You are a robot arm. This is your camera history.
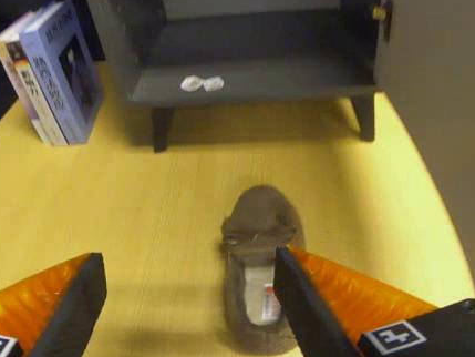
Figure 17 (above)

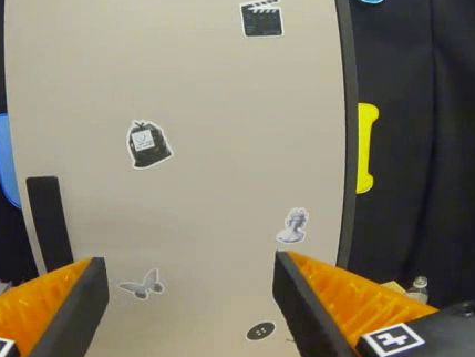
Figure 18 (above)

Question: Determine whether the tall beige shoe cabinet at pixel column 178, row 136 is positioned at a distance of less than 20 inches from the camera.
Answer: yes

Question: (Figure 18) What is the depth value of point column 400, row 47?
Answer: Around 38.5 inches.

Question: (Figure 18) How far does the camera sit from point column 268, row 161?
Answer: That's 14.4 inches.

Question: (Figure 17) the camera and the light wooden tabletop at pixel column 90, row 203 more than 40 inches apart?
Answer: no

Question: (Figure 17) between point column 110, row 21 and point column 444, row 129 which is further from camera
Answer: That's point column 110, row 21.

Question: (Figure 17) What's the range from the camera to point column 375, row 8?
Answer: Approximately 14.5 inches.

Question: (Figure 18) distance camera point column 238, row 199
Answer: About 14.3 inches.

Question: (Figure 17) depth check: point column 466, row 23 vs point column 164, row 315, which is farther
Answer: It's point column 164, row 315.

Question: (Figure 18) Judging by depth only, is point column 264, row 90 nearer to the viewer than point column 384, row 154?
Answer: yes

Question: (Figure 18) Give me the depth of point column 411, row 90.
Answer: It's roughly 40.4 inches from the lens.

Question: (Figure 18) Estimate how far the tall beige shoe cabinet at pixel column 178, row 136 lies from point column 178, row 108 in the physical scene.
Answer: I get 1.1 inches.

